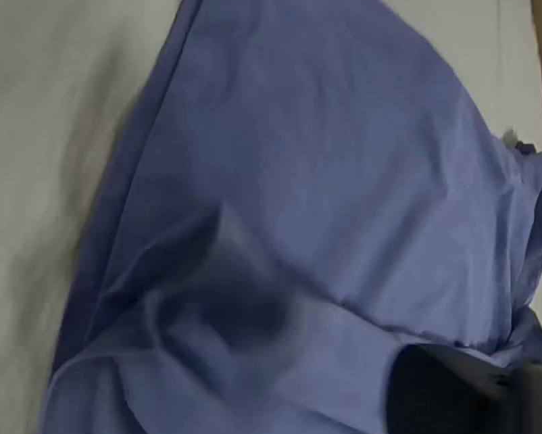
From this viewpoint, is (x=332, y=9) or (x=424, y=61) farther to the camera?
(x=424, y=61)

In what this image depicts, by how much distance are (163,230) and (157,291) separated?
0.087 ft

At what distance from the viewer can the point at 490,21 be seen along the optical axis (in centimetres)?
43.9

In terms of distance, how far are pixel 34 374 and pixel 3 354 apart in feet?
0.05

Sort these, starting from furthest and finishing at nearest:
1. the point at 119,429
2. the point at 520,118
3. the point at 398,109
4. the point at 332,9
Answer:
the point at 520,118, the point at 398,109, the point at 332,9, the point at 119,429

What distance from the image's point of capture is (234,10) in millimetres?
168

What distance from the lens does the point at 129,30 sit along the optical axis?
138mm

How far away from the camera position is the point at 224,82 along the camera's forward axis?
0.17 metres

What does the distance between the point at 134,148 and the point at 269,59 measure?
0.09 m

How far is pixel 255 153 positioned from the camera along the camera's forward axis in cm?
18.0

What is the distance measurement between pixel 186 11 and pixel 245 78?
43mm

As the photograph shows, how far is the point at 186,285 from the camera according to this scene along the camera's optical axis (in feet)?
0.53

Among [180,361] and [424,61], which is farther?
[424,61]

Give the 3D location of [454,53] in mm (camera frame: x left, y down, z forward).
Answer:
(-189, -153, 337)

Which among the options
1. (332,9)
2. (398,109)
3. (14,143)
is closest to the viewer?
(14,143)

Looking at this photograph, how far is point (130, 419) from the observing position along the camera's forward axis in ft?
0.49

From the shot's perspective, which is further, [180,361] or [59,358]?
[180,361]

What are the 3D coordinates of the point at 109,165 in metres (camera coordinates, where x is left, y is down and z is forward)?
(0.062, -0.019, 0.138)

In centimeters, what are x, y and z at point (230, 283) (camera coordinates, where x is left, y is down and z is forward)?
(1.8, 3.1, 17.4)

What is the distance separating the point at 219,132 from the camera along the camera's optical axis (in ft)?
0.55

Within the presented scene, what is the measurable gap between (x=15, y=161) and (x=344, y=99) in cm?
17.9

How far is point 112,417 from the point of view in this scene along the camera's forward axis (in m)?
0.14

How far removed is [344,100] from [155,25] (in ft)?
0.40
